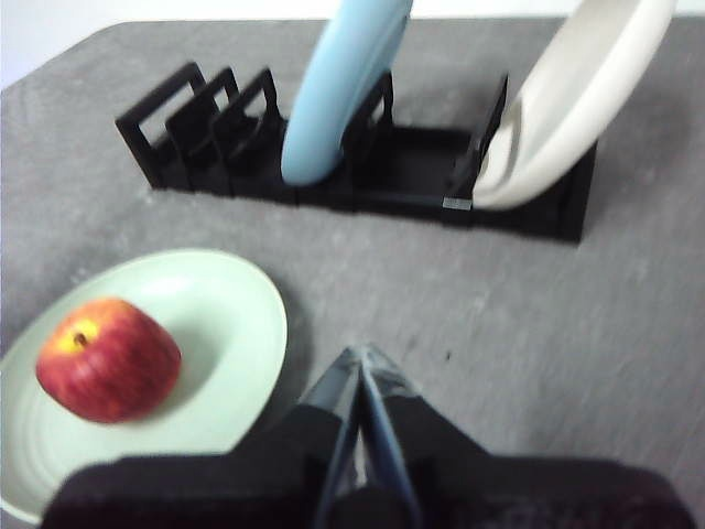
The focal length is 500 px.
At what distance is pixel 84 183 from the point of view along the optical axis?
53.1 cm

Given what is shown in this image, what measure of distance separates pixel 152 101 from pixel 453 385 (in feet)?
1.271

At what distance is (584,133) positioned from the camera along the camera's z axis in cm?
26.4

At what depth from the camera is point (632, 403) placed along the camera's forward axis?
0.895 feet

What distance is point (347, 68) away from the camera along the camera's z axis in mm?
311

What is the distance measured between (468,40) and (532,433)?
50.7cm

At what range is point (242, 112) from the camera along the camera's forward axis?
0.456m

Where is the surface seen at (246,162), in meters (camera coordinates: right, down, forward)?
(-0.111, -0.097, 0.478)

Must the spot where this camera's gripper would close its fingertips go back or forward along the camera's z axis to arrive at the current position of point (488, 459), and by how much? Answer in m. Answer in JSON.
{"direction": "back", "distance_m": 0.074}

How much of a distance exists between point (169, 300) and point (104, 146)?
300 mm

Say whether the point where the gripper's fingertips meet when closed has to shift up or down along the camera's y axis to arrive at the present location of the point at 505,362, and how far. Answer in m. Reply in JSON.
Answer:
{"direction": "down", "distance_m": 0.035}

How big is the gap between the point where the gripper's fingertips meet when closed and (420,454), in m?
0.056

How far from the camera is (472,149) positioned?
35.3cm

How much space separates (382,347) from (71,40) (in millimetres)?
854

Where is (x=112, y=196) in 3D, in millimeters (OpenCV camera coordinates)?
(-251, -67, 504)

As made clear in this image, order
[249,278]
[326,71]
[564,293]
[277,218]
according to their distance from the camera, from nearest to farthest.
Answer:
[326,71]
[564,293]
[249,278]
[277,218]

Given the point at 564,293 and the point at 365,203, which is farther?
the point at 365,203

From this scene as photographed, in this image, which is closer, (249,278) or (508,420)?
(508,420)

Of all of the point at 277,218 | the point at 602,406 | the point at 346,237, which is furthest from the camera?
the point at 277,218

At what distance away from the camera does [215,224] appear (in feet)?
1.468

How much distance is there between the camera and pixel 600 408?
0.274 m

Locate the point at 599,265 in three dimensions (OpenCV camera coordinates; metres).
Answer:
(0.163, 0.001, 0.342)

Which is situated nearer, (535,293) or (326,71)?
(326,71)

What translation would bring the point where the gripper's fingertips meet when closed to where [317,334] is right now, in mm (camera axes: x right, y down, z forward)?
(-30, 24, 210)

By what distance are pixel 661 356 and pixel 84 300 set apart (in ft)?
1.291

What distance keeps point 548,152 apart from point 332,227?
0.638 ft

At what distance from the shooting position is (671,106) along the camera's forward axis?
0.450m
